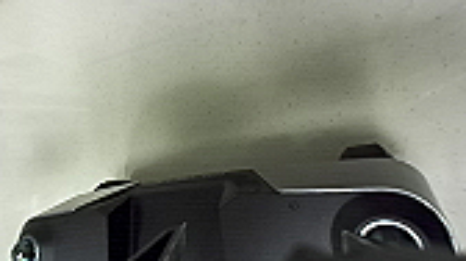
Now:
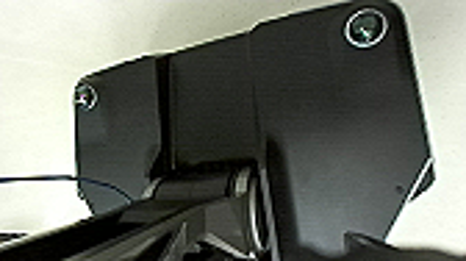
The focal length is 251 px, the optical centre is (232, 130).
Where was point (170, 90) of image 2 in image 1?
[126, 248]
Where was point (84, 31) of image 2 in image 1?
[62, 119]
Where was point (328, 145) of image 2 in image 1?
out of view
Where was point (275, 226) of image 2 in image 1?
out of view
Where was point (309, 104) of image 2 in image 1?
out of view
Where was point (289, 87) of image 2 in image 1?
out of view
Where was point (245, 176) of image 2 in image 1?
out of view
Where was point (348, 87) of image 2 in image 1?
out of view
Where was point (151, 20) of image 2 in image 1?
[130, 112]
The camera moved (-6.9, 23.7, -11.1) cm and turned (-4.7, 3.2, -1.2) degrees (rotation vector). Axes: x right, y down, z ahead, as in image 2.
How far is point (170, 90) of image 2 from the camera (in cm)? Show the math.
Match in image 1: (126, 248)
Lens distortion: small
Corrected for the turn = (126, 248) rotated by (4.7, -3.2, 1.2) degrees = (111, 224)
Shift in y = 224 - 90 = 134 px
Pixels from centre = 224 - 130 = 94 px
Depth = (focal length * move down - pixels from centre * move ahead) / shift = (251 * 23.7 - 94 * (-11.1)) / 134 = (5948.7 - (-1043.4)) / 134 = 6992.1 / 134 = 52.2 cm
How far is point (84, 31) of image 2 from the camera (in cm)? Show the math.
Match in image 1: (62, 119)
Lens distortion: small
Corrected for the turn = (62, 119) rotated by (4.7, -3.2, 1.2) degrees = (40, 93)
Shift in y = 93 - 31 = 62 px
Pixels from centre = 93 - 130 = -37 px
Depth = (focal length * move down - pixels from centre * move ahead) / shift = (251 * 23.7 - (-37) * (-11.1)) / 62 = (5948.7 - 410.7) / 62 = 5538 / 62 = 89.3 cm
